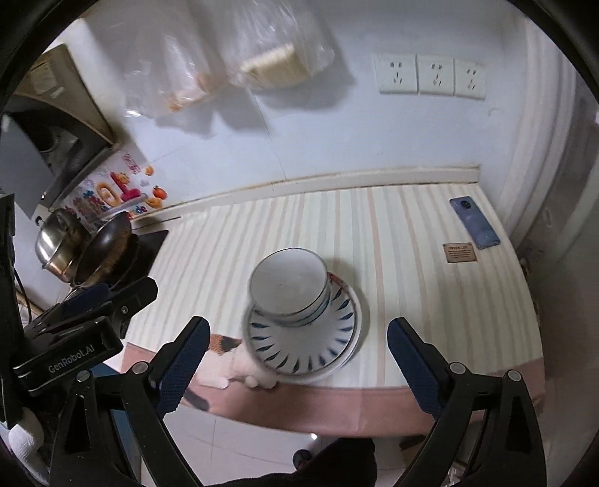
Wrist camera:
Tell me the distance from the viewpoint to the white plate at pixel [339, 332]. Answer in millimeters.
I'd estimate 358 millimeters.
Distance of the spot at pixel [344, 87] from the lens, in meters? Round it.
I'd estimate 0.38 meters.
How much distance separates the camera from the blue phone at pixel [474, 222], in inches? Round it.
It's about 16 inches away.
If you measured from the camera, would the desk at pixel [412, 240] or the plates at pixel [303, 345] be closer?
The plates.
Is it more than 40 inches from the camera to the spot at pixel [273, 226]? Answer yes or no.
no
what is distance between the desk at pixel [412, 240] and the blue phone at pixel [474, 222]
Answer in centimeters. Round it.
roughly 17 centimeters
